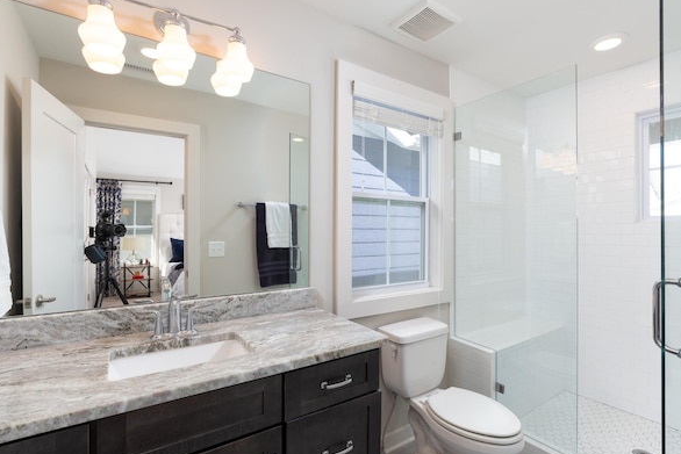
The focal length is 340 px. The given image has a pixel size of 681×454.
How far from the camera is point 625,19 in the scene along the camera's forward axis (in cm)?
183

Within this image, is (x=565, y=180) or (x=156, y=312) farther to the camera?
(x=565, y=180)

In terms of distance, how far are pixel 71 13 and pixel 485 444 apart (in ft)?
7.50

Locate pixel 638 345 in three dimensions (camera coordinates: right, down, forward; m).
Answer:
(2.03, 0.81, 2.30)

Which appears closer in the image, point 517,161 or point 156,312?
point 156,312

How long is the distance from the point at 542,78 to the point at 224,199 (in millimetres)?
1993

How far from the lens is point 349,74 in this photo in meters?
1.86

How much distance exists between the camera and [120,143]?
133 cm

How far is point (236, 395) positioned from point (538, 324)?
81.4 inches

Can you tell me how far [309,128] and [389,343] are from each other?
1.21 m

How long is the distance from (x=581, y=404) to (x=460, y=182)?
1.87 meters

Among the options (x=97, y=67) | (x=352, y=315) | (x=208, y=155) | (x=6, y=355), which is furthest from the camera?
(x=352, y=315)

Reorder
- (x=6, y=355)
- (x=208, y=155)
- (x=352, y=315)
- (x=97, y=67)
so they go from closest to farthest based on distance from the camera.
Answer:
(x=6, y=355) < (x=97, y=67) < (x=208, y=155) < (x=352, y=315)

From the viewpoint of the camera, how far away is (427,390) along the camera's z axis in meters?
1.87

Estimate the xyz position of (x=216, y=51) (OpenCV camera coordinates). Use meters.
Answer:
(-0.54, -0.76, 1.52)

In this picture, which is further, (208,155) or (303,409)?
(208,155)

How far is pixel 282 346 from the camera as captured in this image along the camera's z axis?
1.16 metres

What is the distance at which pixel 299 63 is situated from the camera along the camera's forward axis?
5.69ft

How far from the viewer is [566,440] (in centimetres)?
187

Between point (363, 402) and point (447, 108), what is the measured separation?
1933 millimetres

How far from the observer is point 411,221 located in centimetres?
232

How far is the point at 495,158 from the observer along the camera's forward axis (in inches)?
92.2

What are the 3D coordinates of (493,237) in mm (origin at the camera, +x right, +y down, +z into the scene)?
(1054, 74, 2352)
